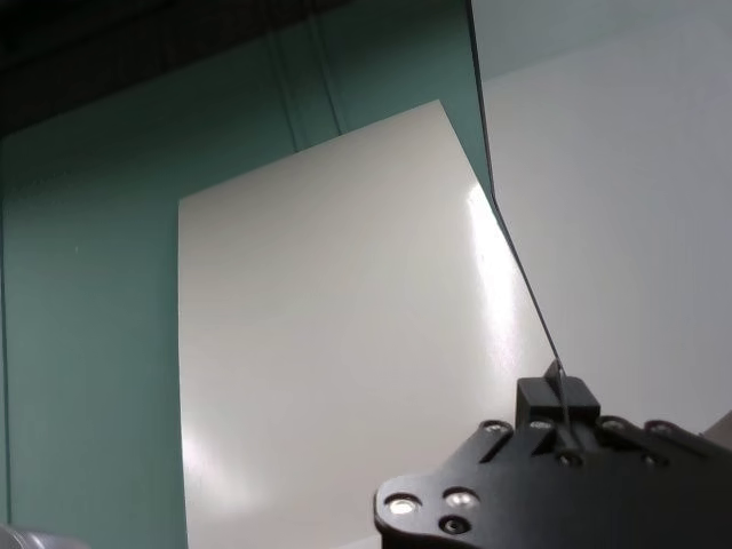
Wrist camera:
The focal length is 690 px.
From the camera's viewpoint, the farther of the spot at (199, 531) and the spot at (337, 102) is the spot at (337, 102).
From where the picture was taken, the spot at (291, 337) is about 162 centimeters away.
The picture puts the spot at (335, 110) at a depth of 204 centimeters.
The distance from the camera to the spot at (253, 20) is 223 centimeters.
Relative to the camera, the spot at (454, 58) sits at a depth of 201 centimeters.
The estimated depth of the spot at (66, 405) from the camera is 189 centimeters.
